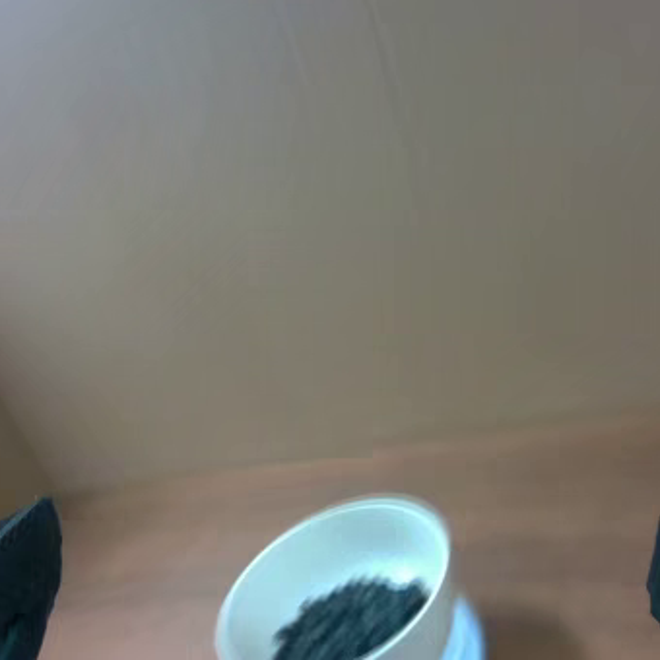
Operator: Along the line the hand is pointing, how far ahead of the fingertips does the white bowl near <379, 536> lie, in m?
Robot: About 0.303m.
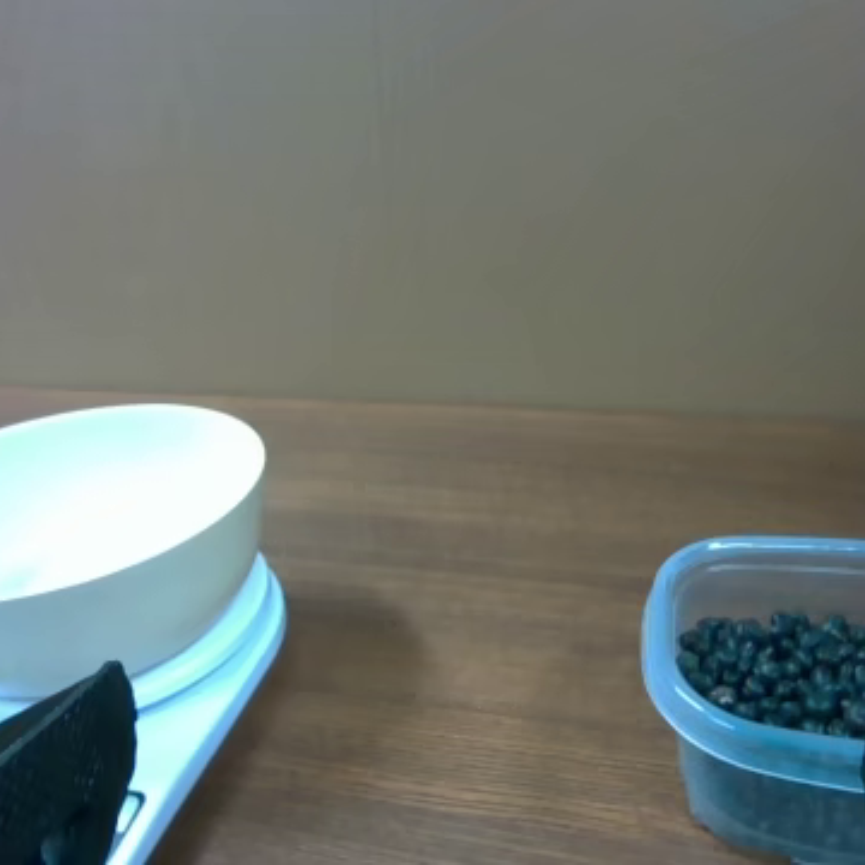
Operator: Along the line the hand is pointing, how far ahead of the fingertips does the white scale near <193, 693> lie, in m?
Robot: About 0.178m.
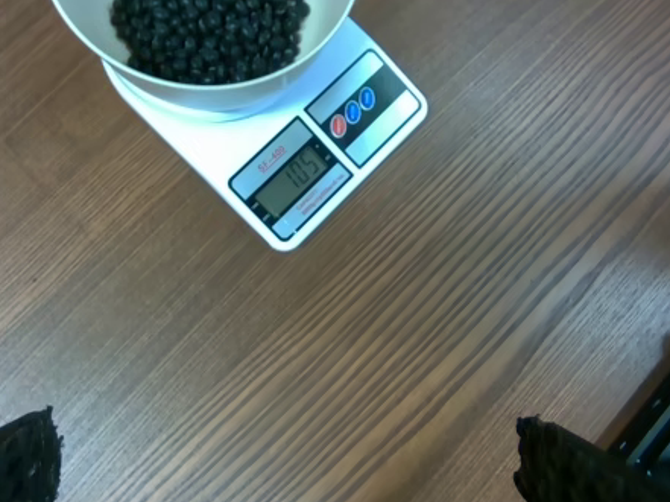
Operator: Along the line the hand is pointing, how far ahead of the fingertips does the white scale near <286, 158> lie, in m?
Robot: About 0.255m.
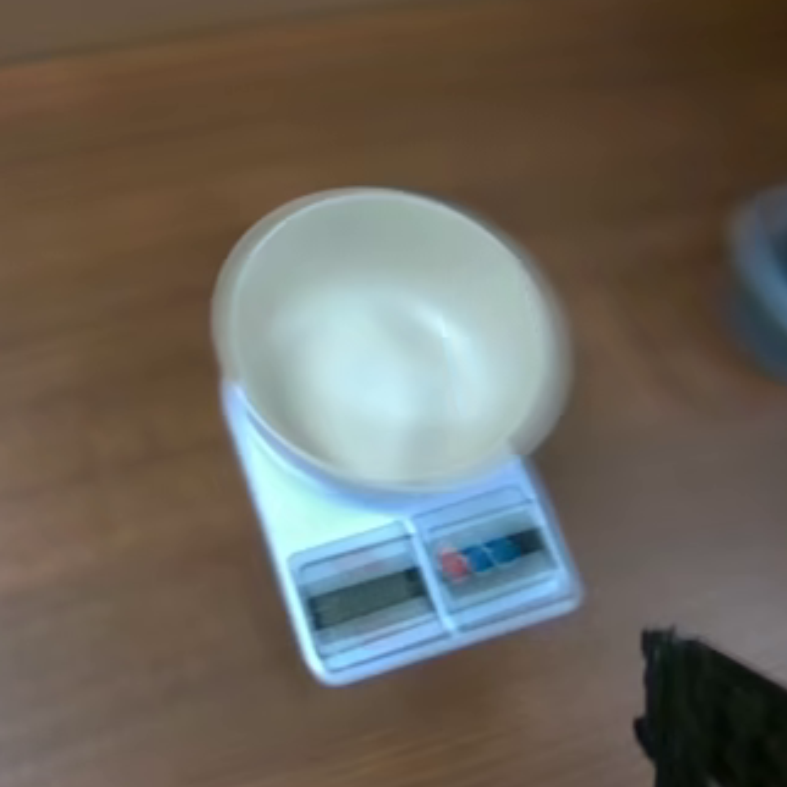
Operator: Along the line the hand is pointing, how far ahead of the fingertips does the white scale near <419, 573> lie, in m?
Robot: About 0.265m.
